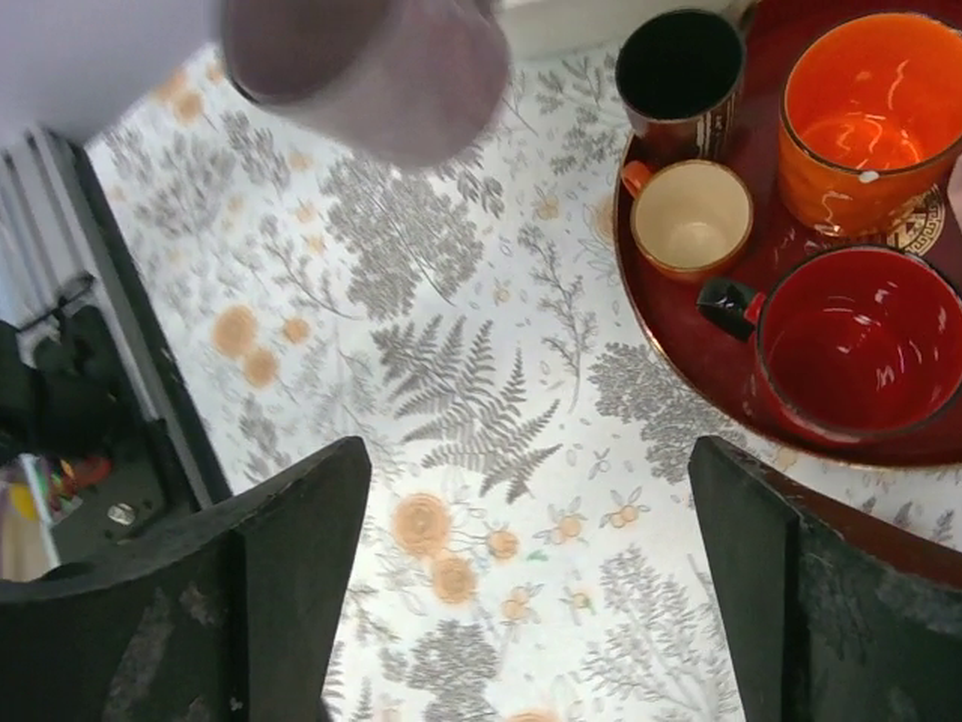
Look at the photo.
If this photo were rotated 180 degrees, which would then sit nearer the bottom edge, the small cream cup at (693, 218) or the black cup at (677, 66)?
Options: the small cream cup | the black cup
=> the black cup
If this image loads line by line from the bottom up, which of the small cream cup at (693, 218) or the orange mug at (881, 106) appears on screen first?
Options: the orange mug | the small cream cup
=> the small cream cup
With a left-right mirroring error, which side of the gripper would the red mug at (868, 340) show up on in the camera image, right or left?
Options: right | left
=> left
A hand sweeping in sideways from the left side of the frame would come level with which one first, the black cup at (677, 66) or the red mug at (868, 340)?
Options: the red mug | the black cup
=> the black cup
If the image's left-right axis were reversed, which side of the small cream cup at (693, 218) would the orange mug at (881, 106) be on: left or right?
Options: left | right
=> left
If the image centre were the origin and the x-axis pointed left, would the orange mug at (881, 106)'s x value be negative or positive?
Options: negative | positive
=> negative
